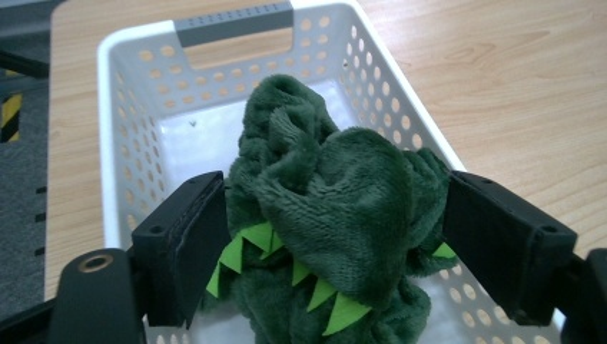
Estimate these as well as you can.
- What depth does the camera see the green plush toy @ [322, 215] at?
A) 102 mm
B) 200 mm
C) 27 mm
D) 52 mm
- A
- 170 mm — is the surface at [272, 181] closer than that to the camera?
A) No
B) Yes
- B
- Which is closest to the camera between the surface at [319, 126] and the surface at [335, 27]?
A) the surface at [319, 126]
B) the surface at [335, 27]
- A
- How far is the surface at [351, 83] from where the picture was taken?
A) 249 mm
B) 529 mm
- A
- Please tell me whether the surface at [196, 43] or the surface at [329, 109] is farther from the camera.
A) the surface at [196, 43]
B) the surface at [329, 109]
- B
